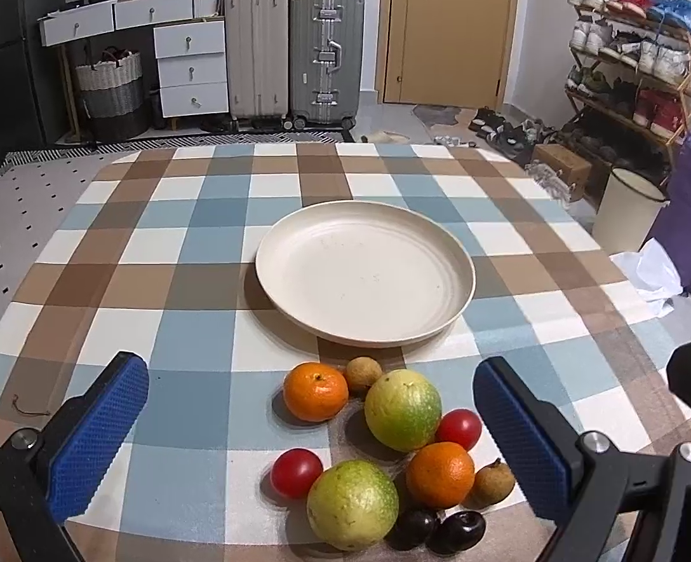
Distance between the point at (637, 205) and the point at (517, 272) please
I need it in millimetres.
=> 1033
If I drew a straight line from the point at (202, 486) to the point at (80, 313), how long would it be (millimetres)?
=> 195
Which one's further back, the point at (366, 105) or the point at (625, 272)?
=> point at (366, 105)
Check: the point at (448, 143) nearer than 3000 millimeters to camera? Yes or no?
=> Yes.
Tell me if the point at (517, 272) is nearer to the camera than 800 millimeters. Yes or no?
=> Yes.
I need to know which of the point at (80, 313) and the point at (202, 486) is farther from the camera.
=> point at (80, 313)
